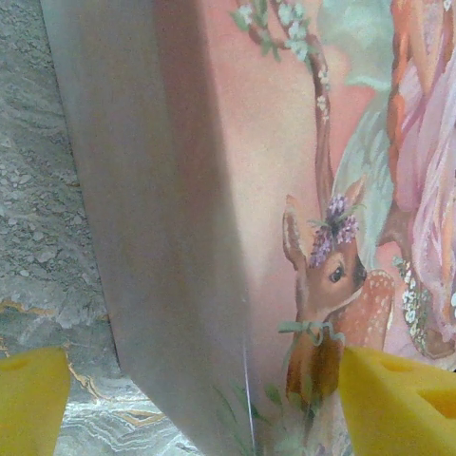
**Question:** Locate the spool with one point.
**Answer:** not in frame

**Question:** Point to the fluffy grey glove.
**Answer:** fluffy grey glove not found

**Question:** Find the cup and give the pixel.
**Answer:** not in view

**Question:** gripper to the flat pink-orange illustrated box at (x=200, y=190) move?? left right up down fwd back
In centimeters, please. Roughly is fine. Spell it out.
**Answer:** right: zero centimetres, up: five centimetres, forward: zero centimetres

